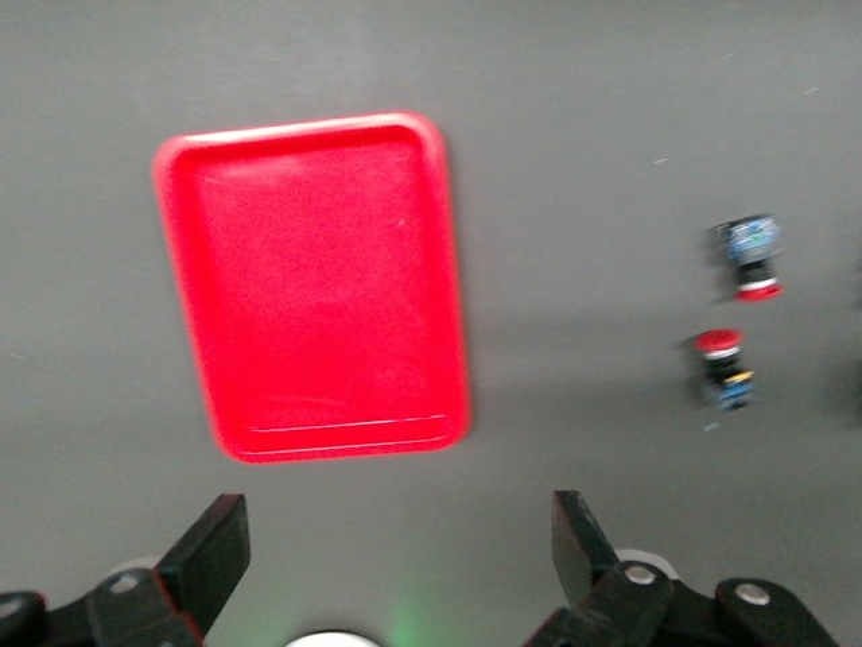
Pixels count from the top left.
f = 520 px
What vertical jog, in the end effector's frame, puts the fingertips in line with the red tray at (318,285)?
7.5 centimeters up
Please report the distance between the lens and the red tray.
53.1 centimeters
Is the tool tip left of the red tray? Yes or no?
no
